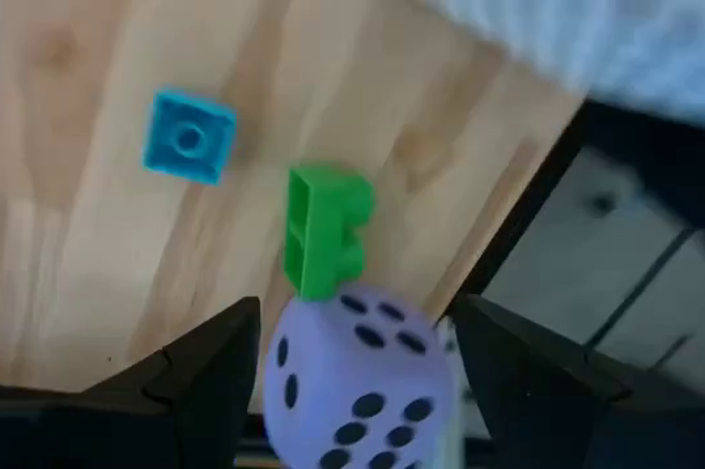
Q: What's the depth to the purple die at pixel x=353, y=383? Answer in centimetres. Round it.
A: 19 centimetres
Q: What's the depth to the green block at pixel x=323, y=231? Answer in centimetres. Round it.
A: 20 centimetres
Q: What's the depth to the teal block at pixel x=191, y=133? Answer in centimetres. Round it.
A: 17 centimetres
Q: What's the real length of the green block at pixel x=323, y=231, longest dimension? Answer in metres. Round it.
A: 0.07 metres
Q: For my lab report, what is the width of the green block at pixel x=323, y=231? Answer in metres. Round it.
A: 0.04 metres
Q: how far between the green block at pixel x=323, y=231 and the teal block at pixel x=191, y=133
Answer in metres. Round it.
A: 0.07 metres
